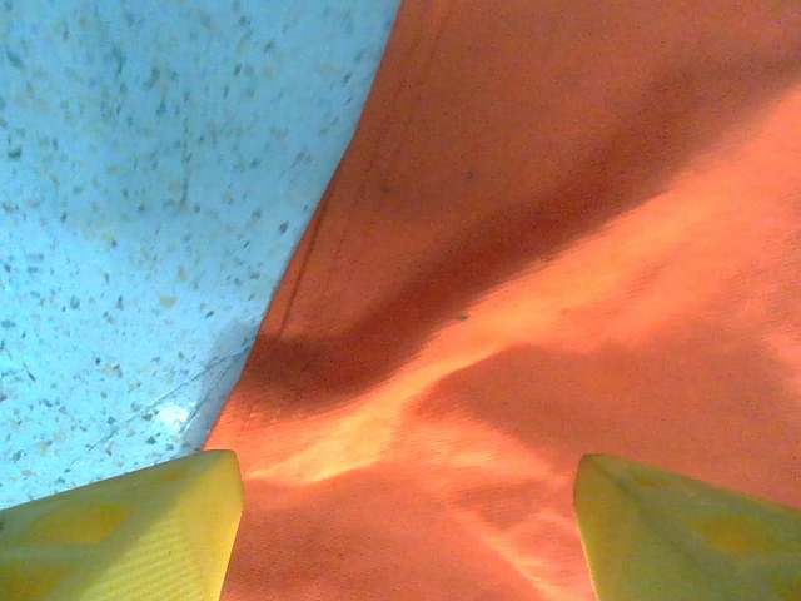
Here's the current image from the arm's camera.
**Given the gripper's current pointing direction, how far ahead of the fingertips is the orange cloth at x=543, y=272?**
7.7 cm.

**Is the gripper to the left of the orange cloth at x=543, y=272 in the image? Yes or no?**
Yes.

